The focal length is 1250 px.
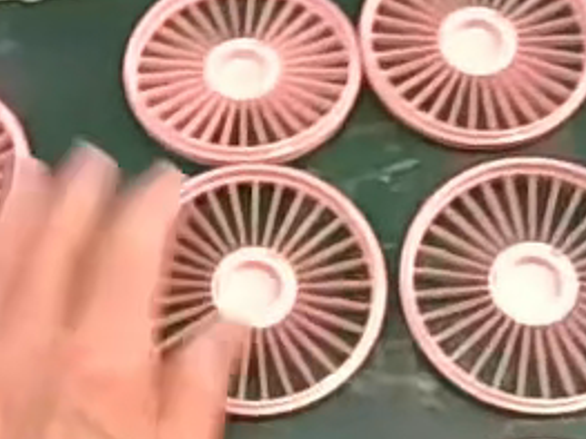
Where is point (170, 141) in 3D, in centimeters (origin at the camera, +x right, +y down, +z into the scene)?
(-4.5, -2.9, 45.8)

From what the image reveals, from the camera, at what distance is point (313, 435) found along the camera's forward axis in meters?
0.42

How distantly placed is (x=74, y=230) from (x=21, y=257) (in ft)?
0.06

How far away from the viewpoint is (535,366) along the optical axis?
42.6cm

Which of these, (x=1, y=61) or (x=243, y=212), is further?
(x=1, y=61)

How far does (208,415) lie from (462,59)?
0.599 ft

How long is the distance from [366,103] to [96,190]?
5.07 inches

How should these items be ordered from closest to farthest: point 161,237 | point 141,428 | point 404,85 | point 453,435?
point 141,428 → point 161,237 → point 453,435 → point 404,85

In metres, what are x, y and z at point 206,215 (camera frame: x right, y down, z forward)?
(-0.031, -0.002, 0.446)

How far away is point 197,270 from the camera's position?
0.44 meters

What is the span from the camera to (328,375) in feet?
1.39

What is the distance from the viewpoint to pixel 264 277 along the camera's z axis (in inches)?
17.16

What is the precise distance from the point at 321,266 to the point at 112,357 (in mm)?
116

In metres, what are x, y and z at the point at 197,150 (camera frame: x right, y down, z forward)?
(-0.035, -0.025, 0.458)

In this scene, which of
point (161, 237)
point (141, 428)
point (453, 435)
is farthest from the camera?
point (453, 435)

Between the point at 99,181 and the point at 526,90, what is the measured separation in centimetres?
17.1

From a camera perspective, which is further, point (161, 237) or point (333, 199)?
point (333, 199)

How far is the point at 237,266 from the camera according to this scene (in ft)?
1.43

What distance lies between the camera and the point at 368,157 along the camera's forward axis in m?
0.47

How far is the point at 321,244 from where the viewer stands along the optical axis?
44.3 cm

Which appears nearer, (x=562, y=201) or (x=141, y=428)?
(x=141, y=428)

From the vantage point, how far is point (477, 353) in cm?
42.7

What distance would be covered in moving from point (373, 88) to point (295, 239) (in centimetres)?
6.9
